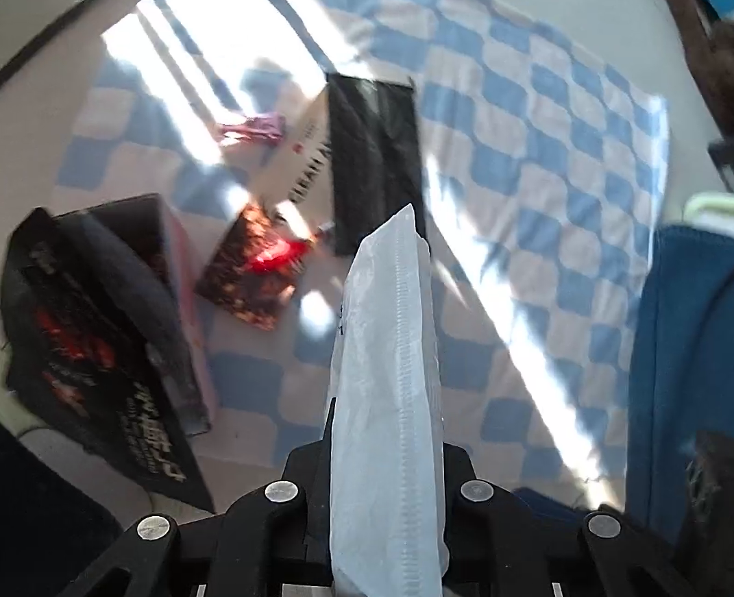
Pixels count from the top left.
So how far is the surface at (286, 138) from the surface at (129, 66)?
19.4 centimetres
So how far is the blue-and-white checkered mat at (550, 167) from the blue-clad leg at (694, 352)?
28.8 centimetres
So how far is the surface at (478, 32) from the dark red-patterned packet at (259, 266)?
37.0 centimetres
So how far is the surface at (569, 301) from the surface at (144, 188)?
46.4 centimetres
So how far is the surface at (428, 425) from the surface at (510, 142)?
43.1 centimetres
Is the blue-clad leg at (694, 352) less than 23 centimetres out from the lens?
no
